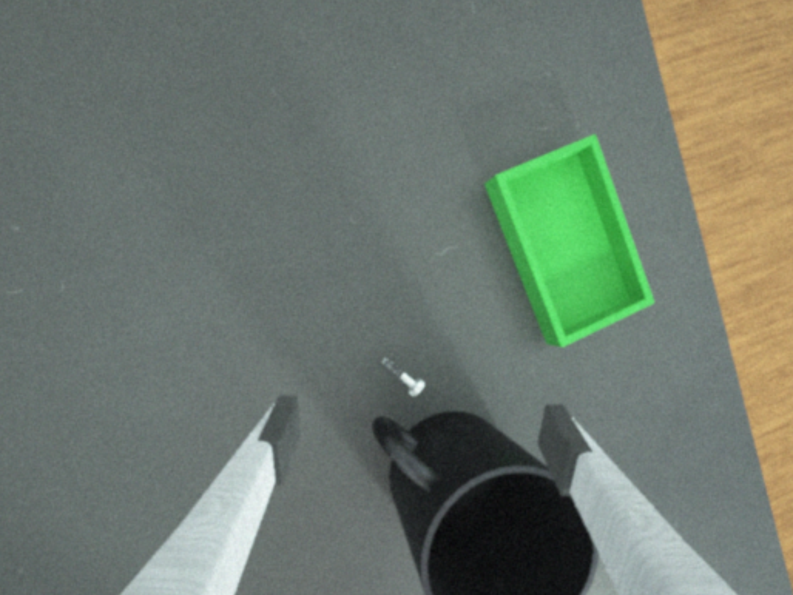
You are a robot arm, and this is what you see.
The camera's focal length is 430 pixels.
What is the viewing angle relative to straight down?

around 9 deg

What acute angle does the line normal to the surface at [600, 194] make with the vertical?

around 87 deg

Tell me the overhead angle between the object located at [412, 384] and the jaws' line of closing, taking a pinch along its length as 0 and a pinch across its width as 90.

around 40 deg

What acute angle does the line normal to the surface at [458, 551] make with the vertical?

around 90 deg

